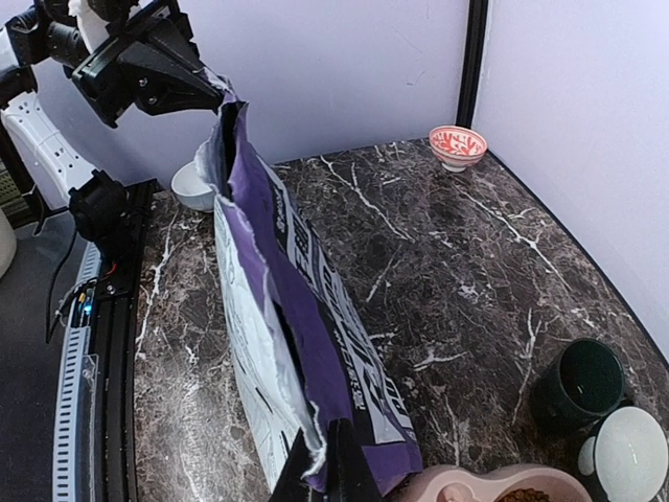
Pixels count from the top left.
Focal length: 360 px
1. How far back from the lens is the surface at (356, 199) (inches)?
24.0 inches
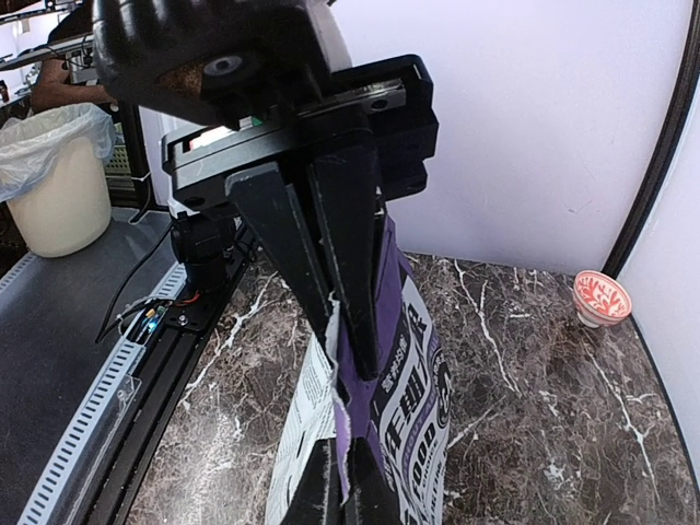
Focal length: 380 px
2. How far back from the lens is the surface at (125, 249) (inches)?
24.8 inches
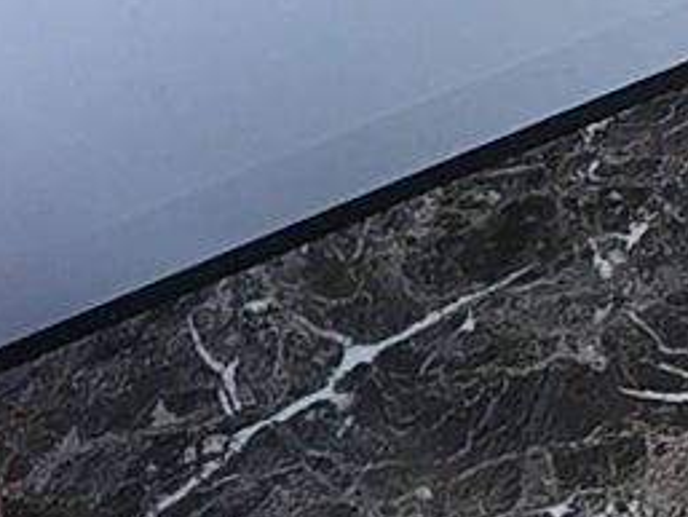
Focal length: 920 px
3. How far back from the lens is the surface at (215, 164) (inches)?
19.8 inches
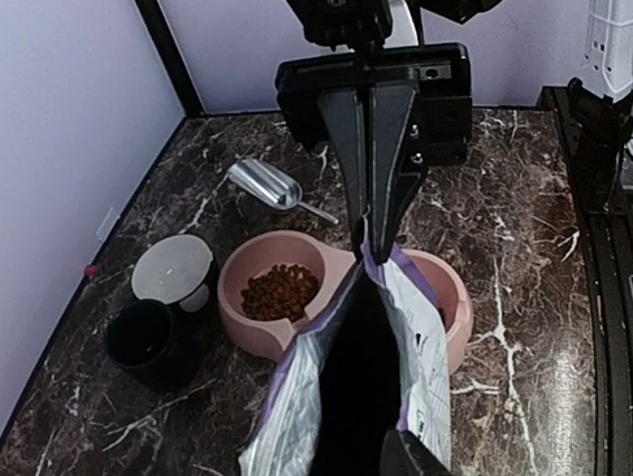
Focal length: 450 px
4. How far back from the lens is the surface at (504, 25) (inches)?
25.8 inches
